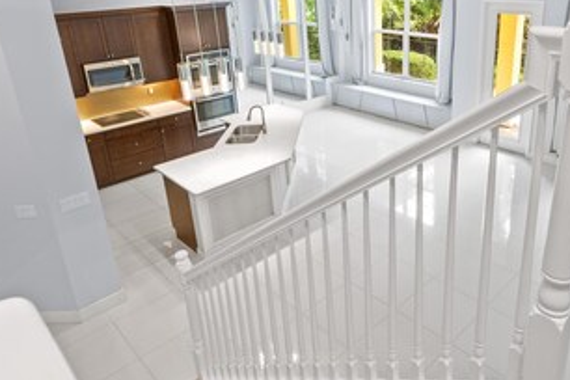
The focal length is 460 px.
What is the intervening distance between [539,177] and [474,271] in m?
3.27

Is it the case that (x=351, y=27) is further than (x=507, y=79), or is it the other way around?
(x=351, y=27)

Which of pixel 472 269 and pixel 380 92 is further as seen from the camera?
pixel 380 92

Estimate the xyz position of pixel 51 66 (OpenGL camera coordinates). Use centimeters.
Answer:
(-162, 93, -362)

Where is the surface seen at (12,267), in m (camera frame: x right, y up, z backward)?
(-2.01, -0.54, -4.16)

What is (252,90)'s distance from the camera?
427 inches

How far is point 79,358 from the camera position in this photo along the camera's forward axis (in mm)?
4143

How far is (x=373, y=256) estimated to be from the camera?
457 cm

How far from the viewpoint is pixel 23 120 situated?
3.63 meters

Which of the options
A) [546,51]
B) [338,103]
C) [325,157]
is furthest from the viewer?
[338,103]

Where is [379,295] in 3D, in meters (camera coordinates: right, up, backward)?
(0.88, -0.91, -4.15)

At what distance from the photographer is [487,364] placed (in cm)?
330

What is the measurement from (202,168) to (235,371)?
255 cm

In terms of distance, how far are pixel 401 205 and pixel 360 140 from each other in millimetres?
2542

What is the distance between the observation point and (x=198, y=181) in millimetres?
4793

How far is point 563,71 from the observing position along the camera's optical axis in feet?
2.80

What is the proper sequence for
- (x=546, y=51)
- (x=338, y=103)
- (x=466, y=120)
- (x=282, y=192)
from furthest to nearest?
(x=338, y=103)
(x=282, y=192)
(x=466, y=120)
(x=546, y=51)

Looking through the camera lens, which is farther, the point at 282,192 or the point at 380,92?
the point at 380,92

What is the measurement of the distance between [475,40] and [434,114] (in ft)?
5.13

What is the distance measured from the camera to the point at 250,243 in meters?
2.07

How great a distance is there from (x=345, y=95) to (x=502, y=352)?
6.50 m

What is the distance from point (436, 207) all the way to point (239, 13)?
6.87m

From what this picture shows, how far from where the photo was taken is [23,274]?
421cm
